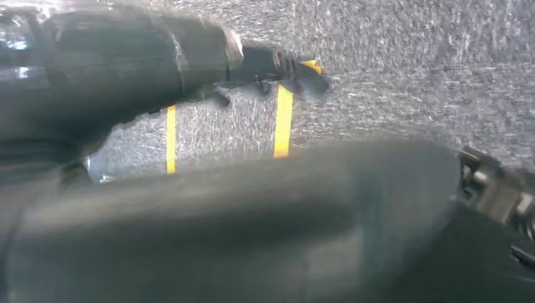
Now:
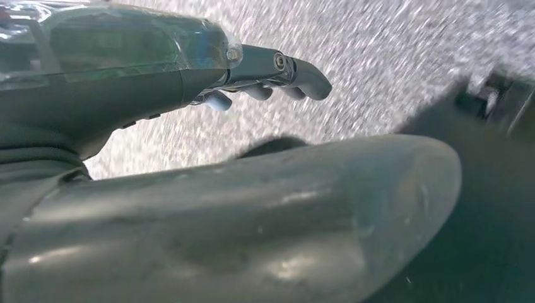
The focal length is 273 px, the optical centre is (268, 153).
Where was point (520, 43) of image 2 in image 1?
out of view
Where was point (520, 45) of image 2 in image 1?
out of view
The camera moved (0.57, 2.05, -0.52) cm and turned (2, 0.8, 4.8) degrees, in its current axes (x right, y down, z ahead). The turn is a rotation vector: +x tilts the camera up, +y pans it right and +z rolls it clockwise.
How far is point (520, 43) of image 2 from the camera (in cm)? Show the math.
Match in image 1: out of view, so can't triangulate
Estimated depth ≈ 37.5 cm
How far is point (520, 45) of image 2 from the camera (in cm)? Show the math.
Match in image 1: out of view, so can't triangulate
Estimated depth ≈ 37.5 cm
